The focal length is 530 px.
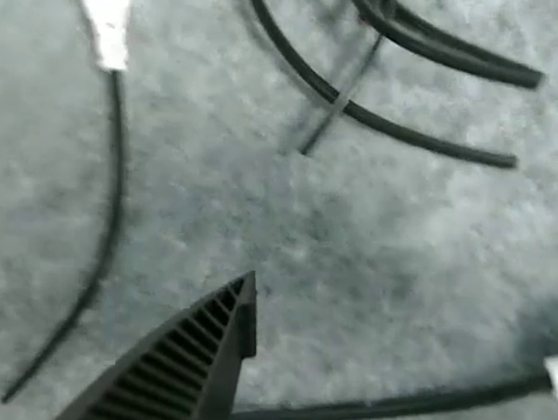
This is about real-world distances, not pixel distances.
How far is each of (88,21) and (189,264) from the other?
3.71 inches

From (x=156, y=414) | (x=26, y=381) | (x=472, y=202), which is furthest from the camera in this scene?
(x=26, y=381)

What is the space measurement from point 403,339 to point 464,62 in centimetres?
8.3

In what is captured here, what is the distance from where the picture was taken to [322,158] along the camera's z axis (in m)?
0.171

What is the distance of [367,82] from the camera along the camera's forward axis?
0.556ft

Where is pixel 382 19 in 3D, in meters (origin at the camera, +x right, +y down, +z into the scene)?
(0.029, -0.053, 0.149)

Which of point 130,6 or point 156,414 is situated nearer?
point 156,414

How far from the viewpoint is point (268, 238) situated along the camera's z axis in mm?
173

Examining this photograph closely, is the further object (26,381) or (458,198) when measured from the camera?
(26,381)

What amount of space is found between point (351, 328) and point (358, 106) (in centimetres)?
6.9

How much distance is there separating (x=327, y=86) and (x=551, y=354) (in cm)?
10.4

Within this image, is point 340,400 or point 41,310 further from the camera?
point 41,310

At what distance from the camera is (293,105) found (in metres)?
0.174

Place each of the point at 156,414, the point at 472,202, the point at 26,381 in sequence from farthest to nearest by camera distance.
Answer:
the point at 26,381, the point at 472,202, the point at 156,414

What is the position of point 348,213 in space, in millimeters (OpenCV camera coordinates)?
(22, 1, 168)

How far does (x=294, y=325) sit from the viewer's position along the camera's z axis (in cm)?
17.0

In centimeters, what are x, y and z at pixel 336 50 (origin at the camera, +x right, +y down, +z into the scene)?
(1.9, -5.2, 17.2)

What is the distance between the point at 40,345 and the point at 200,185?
8.1 centimetres

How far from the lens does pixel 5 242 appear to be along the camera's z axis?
0.194 metres

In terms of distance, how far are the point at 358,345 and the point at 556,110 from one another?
3.63 inches

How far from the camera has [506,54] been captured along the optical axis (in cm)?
16.1

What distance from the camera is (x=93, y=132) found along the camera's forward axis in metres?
0.189

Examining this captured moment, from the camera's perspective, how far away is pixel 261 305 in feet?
0.565
